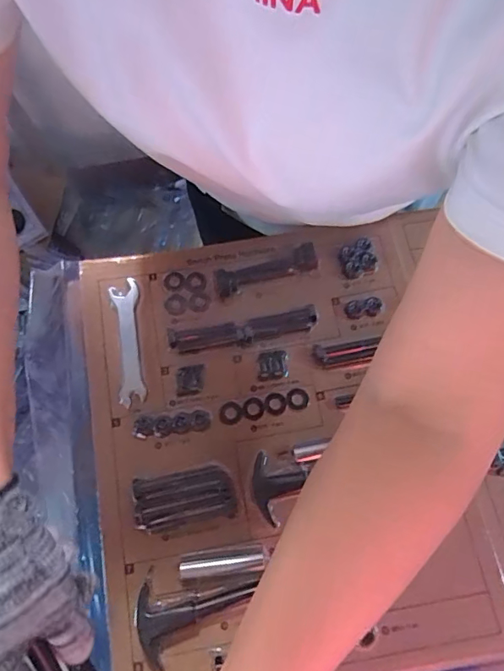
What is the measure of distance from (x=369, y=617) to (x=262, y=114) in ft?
0.952

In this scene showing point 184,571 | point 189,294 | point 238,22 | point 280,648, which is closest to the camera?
point 238,22

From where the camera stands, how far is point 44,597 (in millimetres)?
283

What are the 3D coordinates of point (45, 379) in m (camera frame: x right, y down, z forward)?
(-0.180, 0.038, 0.418)

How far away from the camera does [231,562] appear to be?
382 millimetres

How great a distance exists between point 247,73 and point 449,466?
0.775 ft

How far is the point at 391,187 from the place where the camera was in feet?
0.908

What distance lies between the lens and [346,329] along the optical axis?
45.6cm

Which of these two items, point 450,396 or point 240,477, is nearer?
point 450,396

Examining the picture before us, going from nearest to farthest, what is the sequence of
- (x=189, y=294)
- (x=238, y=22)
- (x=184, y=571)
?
(x=238, y=22), (x=184, y=571), (x=189, y=294)

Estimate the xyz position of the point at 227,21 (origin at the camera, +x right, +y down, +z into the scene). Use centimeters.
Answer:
(-1.2, -15.7, 24.0)

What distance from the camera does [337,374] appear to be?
441mm

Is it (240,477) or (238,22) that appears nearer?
(238,22)

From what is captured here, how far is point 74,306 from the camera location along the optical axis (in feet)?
1.475

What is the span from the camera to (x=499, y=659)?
369 millimetres

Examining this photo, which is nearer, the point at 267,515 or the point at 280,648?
the point at 280,648

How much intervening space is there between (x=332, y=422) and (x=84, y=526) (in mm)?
224

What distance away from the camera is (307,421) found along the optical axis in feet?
1.396

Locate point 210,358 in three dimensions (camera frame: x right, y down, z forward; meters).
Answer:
(-0.038, 0.021, 0.440)

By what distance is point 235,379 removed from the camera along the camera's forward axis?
17.18 inches

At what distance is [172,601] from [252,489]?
10.4cm

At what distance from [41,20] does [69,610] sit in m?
0.339

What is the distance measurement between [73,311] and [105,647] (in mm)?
278
